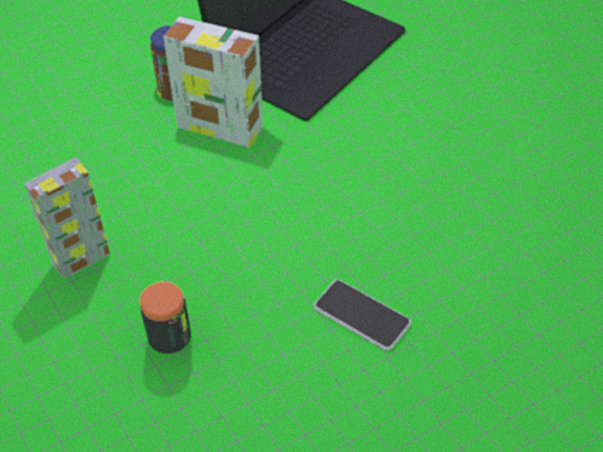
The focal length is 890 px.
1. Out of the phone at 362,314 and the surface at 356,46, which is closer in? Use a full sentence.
The phone at 362,314 and the surface at 356,46 differ in depth, and the closer of them is the phone at 362,314.
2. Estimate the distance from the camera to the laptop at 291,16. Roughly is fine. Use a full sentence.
Along the camera's viewing axis, the laptop at 291,16 is 6 ft out.
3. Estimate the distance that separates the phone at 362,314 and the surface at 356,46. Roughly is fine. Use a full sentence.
The distance of the phone at 362,314 from the surface at 356,46 is about 2 ft.
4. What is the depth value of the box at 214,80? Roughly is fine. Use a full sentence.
The camera's distance to the box at 214,80 comes out to 5 ft.
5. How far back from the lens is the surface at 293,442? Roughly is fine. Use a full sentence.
Seen from the camera, the surface at 293,442 lies at a depth of 4 ft.
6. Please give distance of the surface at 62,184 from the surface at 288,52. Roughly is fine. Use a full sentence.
From the surface at 62,184 to the surface at 288,52 it is 2 ft.
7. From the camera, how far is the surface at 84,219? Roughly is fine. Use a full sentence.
The distance between the lens and the surface at 84,219 is 5 ft.
